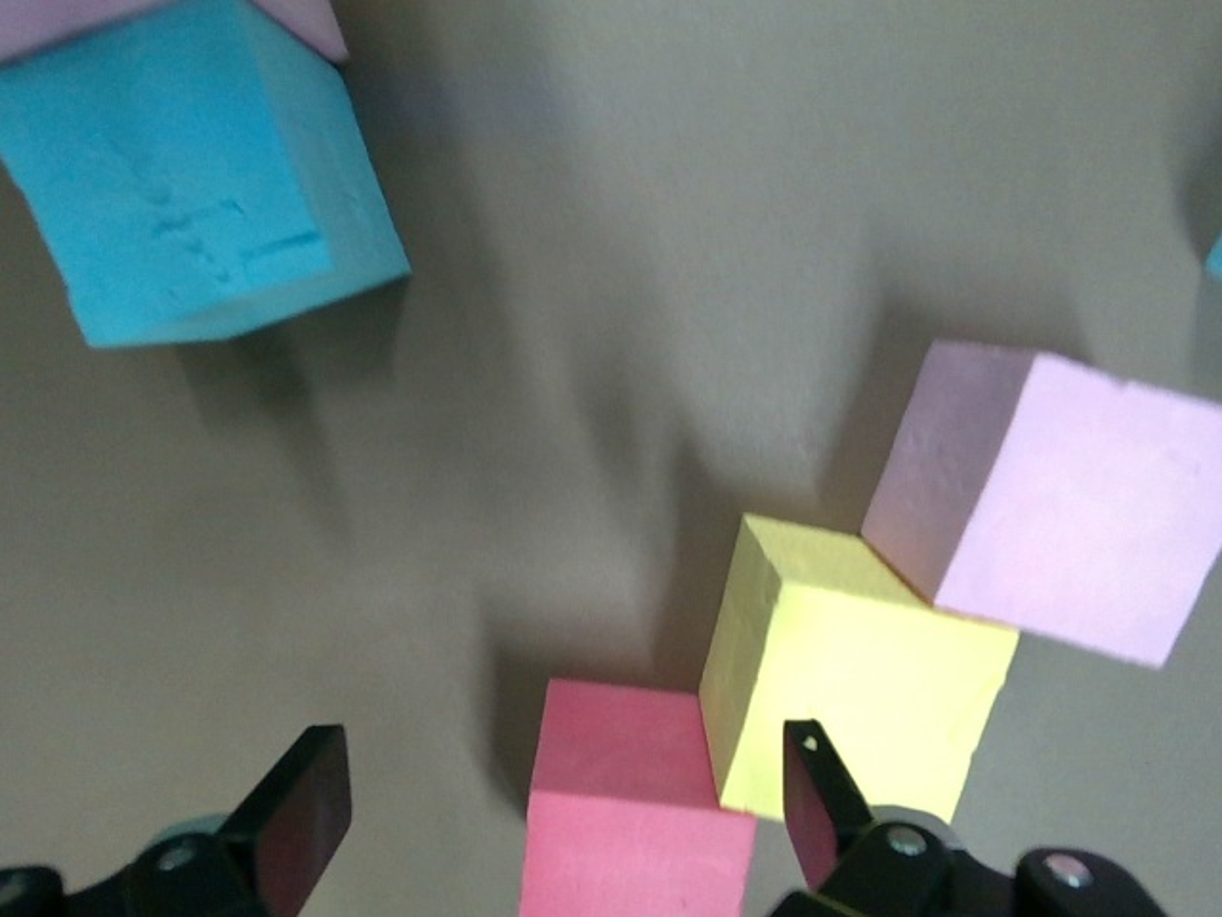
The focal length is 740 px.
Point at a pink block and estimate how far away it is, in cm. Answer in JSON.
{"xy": [1053, 495], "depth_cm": 16.8}
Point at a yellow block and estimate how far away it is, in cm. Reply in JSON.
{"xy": [860, 660], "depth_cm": 17.7}
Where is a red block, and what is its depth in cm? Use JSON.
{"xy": [631, 824], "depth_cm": 18.6}
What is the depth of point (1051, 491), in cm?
16.8
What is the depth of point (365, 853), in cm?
25.7
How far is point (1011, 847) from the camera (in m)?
0.255
